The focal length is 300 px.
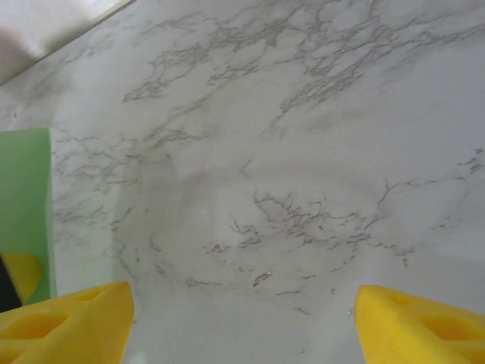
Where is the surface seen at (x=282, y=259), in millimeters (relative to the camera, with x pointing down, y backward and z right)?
(51, -206, 28)

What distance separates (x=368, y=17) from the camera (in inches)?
9.53

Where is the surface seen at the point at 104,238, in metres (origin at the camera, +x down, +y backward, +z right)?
(0.051, -0.285, -0.132)

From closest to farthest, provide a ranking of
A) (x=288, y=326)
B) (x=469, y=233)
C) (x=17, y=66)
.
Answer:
(x=469, y=233), (x=288, y=326), (x=17, y=66)

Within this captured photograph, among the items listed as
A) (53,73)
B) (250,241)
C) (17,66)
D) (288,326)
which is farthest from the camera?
(17,66)

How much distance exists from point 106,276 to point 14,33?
0.410 meters

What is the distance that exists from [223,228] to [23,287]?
0.136m

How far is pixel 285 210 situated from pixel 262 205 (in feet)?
0.061

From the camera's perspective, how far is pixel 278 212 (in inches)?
8.61

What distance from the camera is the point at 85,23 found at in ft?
1.436

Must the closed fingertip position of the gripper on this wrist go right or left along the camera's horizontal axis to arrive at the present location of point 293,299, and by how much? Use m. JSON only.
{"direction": "right", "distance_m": 0.033}

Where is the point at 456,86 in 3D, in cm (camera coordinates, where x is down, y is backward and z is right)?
(-6.5, -19.5, 14.2)

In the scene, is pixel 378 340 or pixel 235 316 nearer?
pixel 378 340

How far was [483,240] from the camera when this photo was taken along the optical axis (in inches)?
6.41

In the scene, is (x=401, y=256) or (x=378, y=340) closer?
(x=378, y=340)

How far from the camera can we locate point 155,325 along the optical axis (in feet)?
0.756

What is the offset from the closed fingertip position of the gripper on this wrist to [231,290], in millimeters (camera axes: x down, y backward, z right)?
(40, -121, -8)

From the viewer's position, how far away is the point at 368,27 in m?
0.239

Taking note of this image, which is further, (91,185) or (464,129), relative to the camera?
(91,185)

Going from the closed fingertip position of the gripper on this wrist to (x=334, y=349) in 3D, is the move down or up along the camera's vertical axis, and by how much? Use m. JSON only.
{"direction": "down", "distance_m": 0.062}

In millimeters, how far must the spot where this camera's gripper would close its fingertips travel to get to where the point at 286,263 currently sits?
116

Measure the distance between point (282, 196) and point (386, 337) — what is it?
0.494ft

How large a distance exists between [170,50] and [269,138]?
0.601ft

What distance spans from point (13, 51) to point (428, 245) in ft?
1.973

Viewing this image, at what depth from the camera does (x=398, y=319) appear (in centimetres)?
6.9

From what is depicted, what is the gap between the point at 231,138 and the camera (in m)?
0.259

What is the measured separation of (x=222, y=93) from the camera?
11.08 inches
